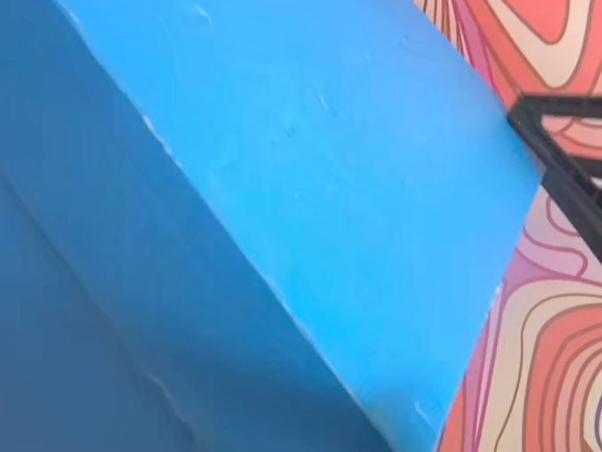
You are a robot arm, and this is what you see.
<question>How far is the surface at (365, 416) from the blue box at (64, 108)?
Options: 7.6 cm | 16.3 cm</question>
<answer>7.6 cm</answer>
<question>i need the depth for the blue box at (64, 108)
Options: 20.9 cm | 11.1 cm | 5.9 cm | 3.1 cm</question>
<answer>11.1 cm</answer>
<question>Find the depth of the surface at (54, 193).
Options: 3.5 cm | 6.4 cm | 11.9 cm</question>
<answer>11.9 cm</answer>
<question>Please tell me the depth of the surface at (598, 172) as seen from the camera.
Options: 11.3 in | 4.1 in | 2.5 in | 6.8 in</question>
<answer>11.3 in</answer>
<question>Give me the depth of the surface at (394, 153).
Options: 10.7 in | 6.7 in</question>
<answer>6.7 in</answer>
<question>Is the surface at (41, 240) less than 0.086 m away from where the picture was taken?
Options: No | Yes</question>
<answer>No</answer>
